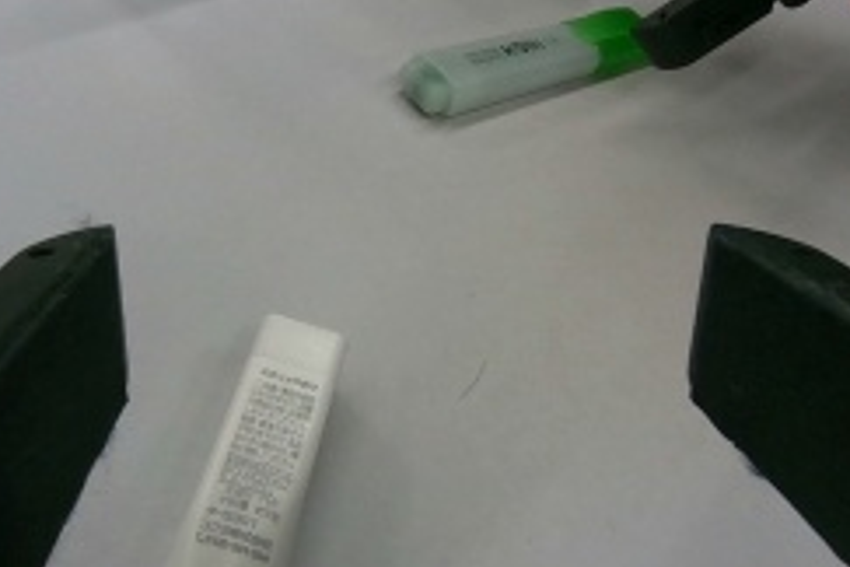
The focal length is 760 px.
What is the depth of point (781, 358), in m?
0.081
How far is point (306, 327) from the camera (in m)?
0.167
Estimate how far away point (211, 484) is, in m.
0.138
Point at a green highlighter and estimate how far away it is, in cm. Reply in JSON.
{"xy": [459, 78], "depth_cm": 25.4}
